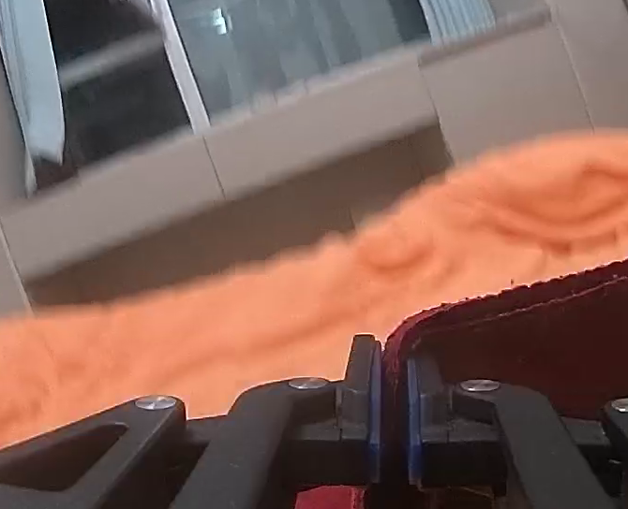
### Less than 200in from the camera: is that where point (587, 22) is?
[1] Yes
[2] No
[1]

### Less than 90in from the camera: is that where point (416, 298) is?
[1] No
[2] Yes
[2]

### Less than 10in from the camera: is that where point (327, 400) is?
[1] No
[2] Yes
[2]

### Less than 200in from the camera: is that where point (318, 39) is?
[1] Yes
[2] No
[1]

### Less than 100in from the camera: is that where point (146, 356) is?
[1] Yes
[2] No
[1]

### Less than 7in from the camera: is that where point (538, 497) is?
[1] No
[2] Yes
[2]

